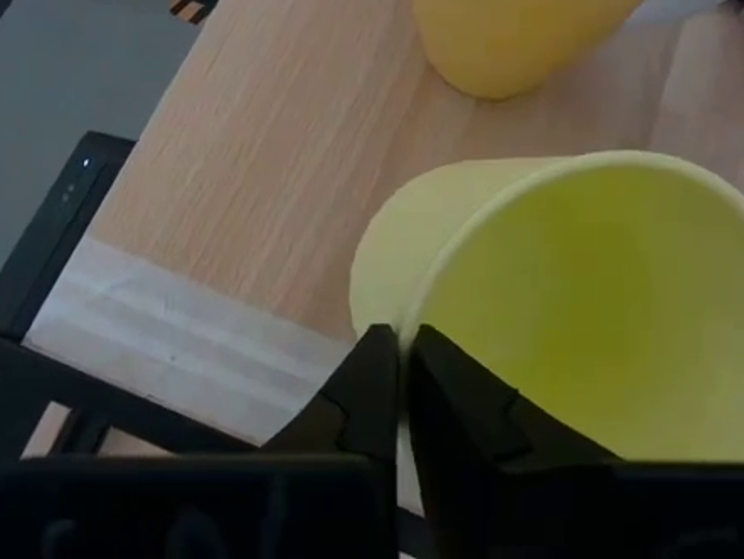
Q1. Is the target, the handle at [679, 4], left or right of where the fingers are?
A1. Right

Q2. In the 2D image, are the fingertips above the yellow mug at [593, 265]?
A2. No

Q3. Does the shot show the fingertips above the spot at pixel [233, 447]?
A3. Yes

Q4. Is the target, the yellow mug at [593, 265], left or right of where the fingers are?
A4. Right

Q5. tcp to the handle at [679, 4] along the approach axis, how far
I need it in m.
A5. 0.126 m

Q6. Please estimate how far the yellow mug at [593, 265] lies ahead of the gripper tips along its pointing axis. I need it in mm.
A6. 43 mm

